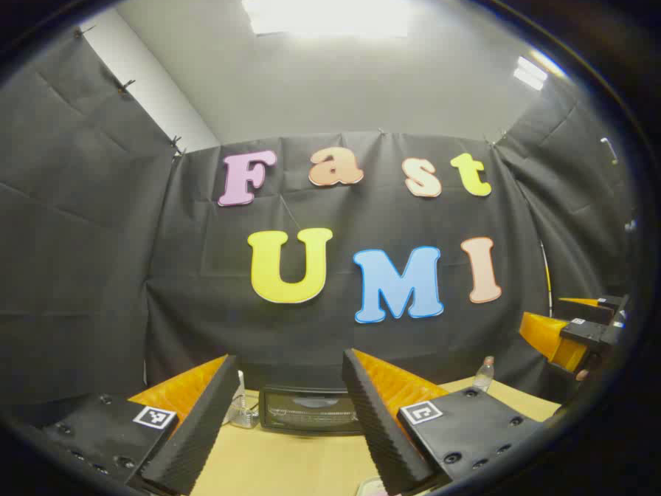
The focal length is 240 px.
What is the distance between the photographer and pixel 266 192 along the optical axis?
1.086 meters

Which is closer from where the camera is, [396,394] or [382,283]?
[396,394]

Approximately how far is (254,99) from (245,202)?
1873 millimetres

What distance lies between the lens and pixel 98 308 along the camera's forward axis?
0.528 m

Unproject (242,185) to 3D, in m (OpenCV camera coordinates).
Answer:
(-0.445, -0.372, 1.120)

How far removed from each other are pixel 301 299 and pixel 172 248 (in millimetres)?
662

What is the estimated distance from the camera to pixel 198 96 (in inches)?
71.26

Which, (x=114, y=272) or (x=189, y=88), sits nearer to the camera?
(x=114, y=272)

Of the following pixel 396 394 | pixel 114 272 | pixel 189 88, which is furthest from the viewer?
pixel 189 88

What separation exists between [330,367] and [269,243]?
62.9 centimetres

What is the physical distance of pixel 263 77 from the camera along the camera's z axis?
1.748 meters

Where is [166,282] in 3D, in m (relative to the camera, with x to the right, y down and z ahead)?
(-0.726, 0.178, 0.860)

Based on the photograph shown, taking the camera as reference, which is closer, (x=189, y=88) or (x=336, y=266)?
(x=336, y=266)

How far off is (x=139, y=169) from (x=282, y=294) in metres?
1.020

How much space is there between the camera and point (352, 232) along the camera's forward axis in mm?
1004

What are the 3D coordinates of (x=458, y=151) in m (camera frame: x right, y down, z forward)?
(0.822, -0.653, 1.188)

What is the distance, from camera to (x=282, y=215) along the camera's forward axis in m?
1.031

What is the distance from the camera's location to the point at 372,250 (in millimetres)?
976

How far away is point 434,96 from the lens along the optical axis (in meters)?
1.826

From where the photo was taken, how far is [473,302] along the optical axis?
0.886 m

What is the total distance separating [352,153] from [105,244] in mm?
1279

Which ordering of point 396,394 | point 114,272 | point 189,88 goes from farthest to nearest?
1. point 189,88
2. point 114,272
3. point 396,394

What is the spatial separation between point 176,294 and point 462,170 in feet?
5.381
